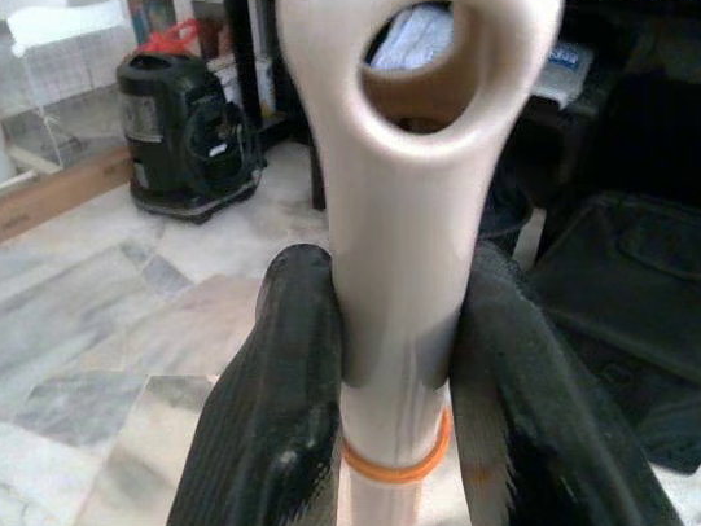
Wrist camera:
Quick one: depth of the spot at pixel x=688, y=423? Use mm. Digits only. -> 834
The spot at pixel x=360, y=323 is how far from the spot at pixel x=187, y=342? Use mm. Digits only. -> 1100
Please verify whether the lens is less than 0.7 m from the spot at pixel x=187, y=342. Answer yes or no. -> No.
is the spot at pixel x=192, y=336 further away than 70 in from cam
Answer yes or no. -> No.
